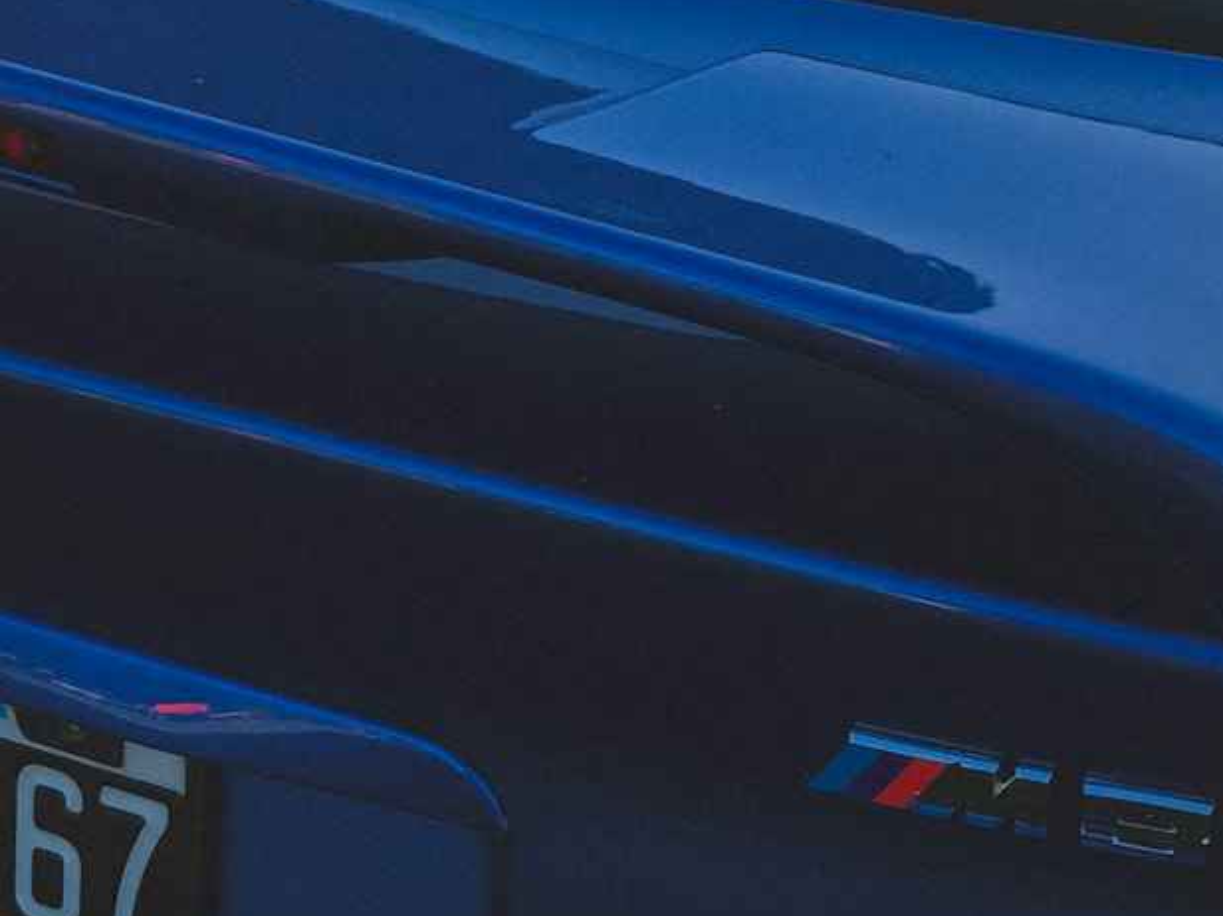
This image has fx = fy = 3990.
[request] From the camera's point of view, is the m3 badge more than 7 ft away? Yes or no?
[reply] No
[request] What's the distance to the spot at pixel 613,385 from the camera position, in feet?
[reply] 4.9 ft
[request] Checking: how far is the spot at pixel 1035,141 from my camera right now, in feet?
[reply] 5.3 ft
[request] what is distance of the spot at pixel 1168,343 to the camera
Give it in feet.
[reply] 4.8 ft
